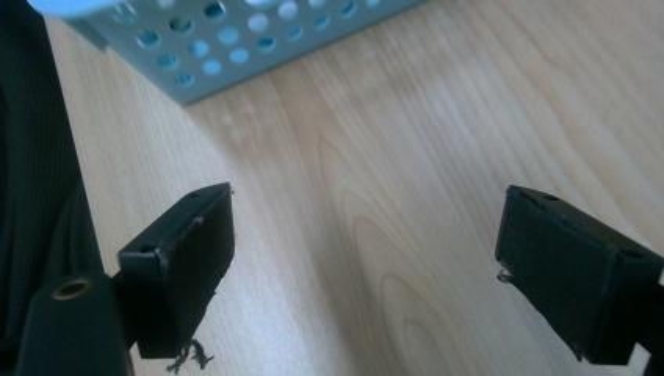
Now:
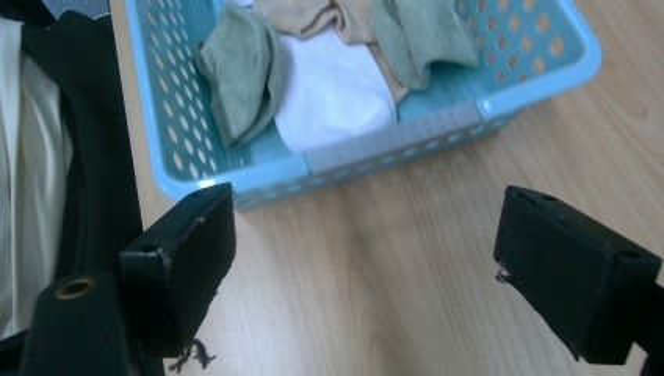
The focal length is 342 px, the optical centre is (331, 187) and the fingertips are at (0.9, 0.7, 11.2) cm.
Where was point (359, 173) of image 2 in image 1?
[318, 37]
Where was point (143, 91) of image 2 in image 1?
out of view
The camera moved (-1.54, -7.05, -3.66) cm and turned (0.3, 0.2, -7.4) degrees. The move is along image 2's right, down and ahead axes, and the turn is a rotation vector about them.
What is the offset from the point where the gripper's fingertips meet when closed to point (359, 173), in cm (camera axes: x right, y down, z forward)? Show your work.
Same point in image 1: (318, 37)
Lens distortion: small
Without the rotation = (318, 37) rotated by (-0.3, -0.2, 7.4) degrees = (336, 39)
Shift in y = 39 - 173 = -134 px
Pixels from centre = 39 - 187 = -148 px
Depth = (focal length * move down - pixels from centre * move ahead) / shift = (342 * (-7.05) - (-148) * (-3.66)) / (-134) = (-2411.1 - 541.68) / (-134) = -2952.78 / (-134) = 22.0 cm
Right of the camera = (x - centre x) * depth / focal length = (359 - 331) * 22.0 / 342 = 1.8 cm
Down from the camera = (y - centre y) * depth / focal length = (173 - 187) * 22.0 / 342 = -0.9 cm
From the fingertips = (right, down, depth) - fingertips = (1.8, -0.9, 22.0) - (0.9, 0.7, 11.2) = (0.9, -1.6, 10.8) cm
Is that point where the fingertips would close? no
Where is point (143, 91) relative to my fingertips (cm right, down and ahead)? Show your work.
Same point in image 1: out of view, so can't triangulate
Depth ~ 16.1 cm
Right of the camera = (x - centre x) * depth / focal length = (143 - 331) * 16.1 / 342 = -8.9 cm
Down from the camera = (y - centre y) * depth / focal length = (91 - 187) * 16.1 / 342 = -4.5 cm
From the fingertips = (right, down, depth) - fingertips = (-8.9, -4.5, 16.1) - (0.9, 0.7, 11.2) = (-9.8, -5.2, 4.9) cm
Is that point where the fingertips would close? no
